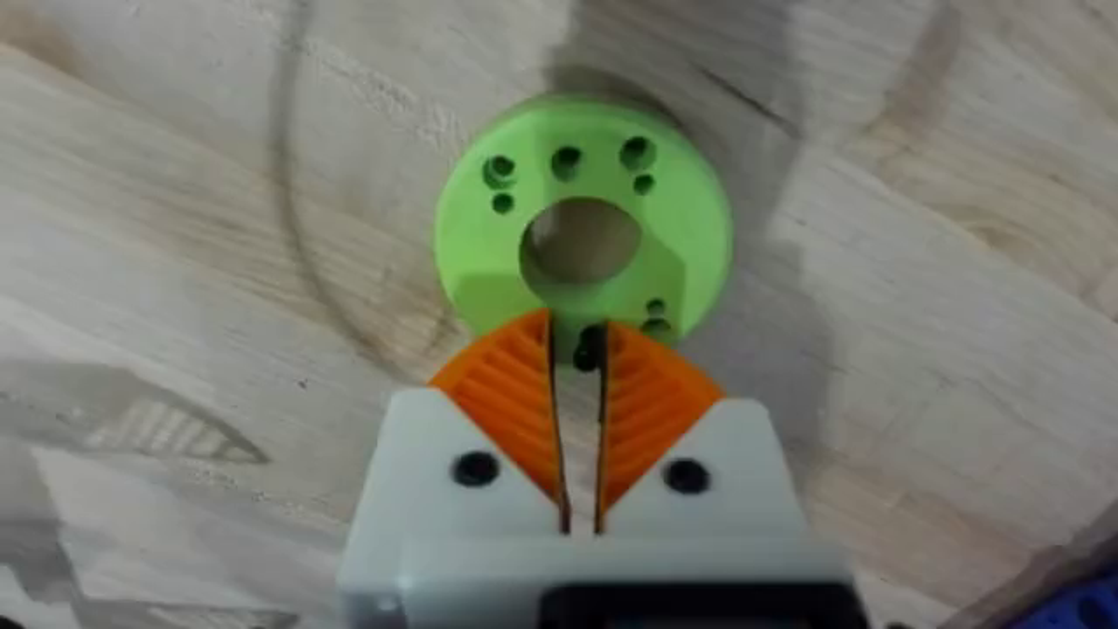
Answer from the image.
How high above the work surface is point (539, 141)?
2.0 cm
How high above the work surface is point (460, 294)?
2.0 cm
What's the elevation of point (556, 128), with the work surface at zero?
2.0 cm
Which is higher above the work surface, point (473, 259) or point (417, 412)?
point (417, 412)
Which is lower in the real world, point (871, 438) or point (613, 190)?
point (871, 438)
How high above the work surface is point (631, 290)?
1.8 cm
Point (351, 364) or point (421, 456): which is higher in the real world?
point (421, 456)
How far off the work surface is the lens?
19.1 cm
